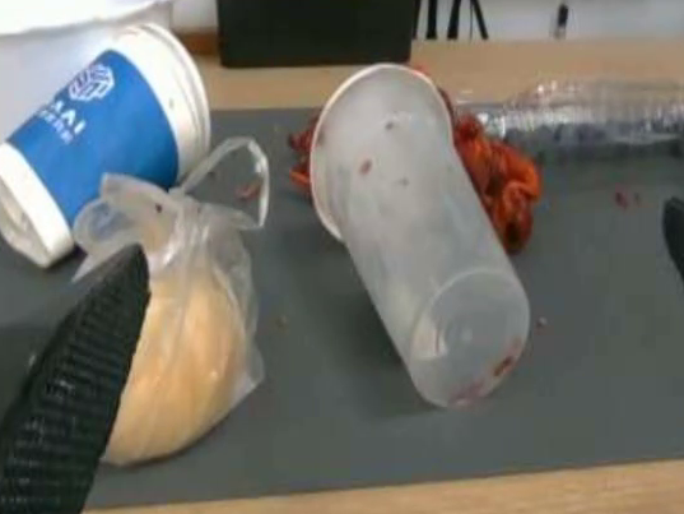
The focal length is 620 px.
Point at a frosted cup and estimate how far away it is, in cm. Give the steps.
Location: (395, 197)
Opposite edges: (355, 262), (481, 208)
Apparent span = sqrt((481 - 355)^2 + (262 - 208)^2) = 137 px
True span: about 6.4 cm
Depth = focal length * true span / apparent span = 620 * 6.4 / 137 = 29.0 cm
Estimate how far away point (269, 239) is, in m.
0.397
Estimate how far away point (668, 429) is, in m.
0.266
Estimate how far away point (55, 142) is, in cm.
36.2
